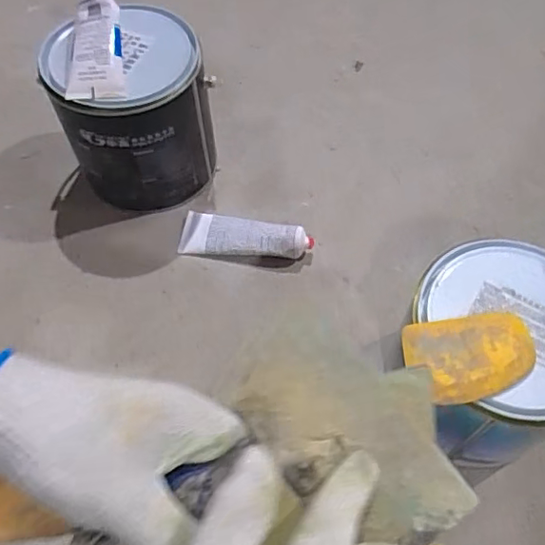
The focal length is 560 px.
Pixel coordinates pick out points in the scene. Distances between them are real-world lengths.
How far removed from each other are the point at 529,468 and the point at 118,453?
399 mm

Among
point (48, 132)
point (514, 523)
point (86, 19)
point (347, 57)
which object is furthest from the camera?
point (347, 57)

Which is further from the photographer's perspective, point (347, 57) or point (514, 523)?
point (347, 57)

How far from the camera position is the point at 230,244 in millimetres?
616

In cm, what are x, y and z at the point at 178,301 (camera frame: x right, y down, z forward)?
(-9.7, 2.8, 60.1)

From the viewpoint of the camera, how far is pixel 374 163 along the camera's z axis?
0.690 meters

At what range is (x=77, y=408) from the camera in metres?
0.274

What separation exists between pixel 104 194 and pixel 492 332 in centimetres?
43.0

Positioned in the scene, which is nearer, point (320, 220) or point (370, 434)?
point (370, 434)

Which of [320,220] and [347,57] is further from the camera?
[347,57]

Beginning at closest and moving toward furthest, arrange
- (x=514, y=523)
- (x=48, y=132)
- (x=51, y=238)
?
1. (x=514, y=523)
2. (x=51, y=238)
3. (x=48, y=132)

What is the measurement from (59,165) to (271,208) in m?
0.257

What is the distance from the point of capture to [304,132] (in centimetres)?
71.2

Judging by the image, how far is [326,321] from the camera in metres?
0.594

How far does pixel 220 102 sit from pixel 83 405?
55.5 centimetres

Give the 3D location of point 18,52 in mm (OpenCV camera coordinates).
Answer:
(-346, -303, 784)

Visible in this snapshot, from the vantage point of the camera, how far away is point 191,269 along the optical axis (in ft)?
2.022

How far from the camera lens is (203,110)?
2.014 feet

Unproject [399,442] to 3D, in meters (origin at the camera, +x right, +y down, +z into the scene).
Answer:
(0.069, 0.091, 0.303)

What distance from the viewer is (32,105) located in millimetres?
735

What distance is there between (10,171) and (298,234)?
0.351 metres

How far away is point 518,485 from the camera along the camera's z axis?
0.503 meters

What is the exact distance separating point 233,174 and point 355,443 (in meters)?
0.443
